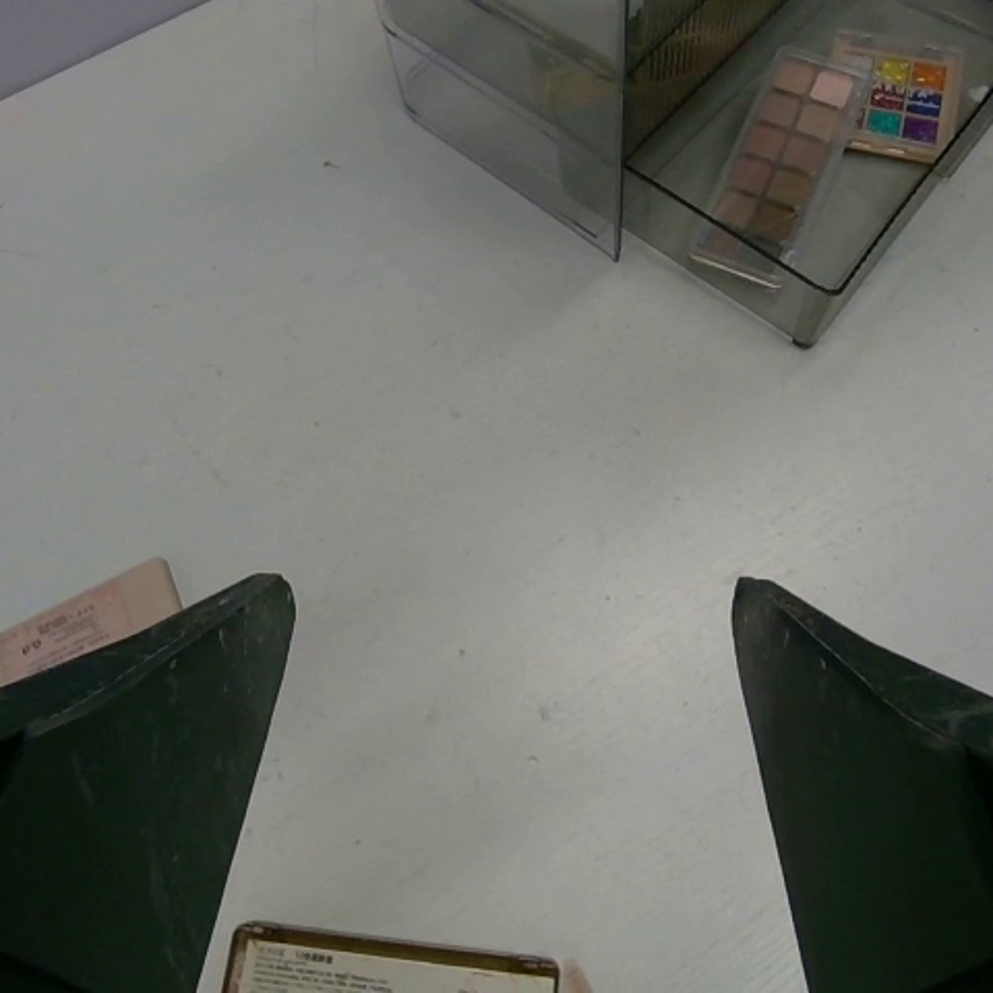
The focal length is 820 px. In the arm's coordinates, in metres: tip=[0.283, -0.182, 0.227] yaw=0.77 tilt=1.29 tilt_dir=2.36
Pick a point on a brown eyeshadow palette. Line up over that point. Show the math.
Brown eyeshadow palette: pixel (803, 118)
Going straight down, the gripper lands at: (553, 742)
Offset right in the image ≈ 0.132 m
Offset up in the image ≈ 0.308 m
Image right, in the arm's axes = (cos(yaw), sin(yaw)) = (cos(0.77), sin(0.77)) = (0.718, 0.696)
Image up, in the arm's axes = (-sin(yaw), cos(yaw)) = (-0.696, 0.718)
Move = offset right · image right + offset up · image up = 0.132 · (0.718, 0.696) + 0.308 · (-0.696, 0.718) = (-0.120, 0.313) m
New position = tip + move = (0.283, -0.182) + (-0.120, 0.313) = (0.163, 0.131) m
Length of the move = √((-0.120)² + 0.313²) = 0.335 m
Lined up already (within 0.02 m)? 0.335 ≥ 0.02, so no
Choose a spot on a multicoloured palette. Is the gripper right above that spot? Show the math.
Multicoloured palette: pixel (909, 118)
Going straight down, the gripper lands at: (553, 742)
Offset right in the image ≈ 0.193 m
Offset up in the image ≈ 0.318 m
Image right, in the arm's axes = (cos(yaw), sin(yaw)) = (cos(0.77), sin(0.77)) = (0.718, 0.696)
Image up, in the arm's axes = (-sin(yaw), cos(yaw)) = (-0.696, 0.718)
Move = offset right · image right + offset up · image up = 0.193 · (0.718, 0.696) + 0.318 · (-0.696, 0.718) = (-0.083, 0.363) m
New position = tip + move = (0.283, -0.182) + (-0.083, 0.363) = (0.200, 0.181) m
Length of the move = √((-0.083)² + 0.363²) = 0.372 m
Lined up (within 0.02 m)? 0.372 ≥ 0.02, so no
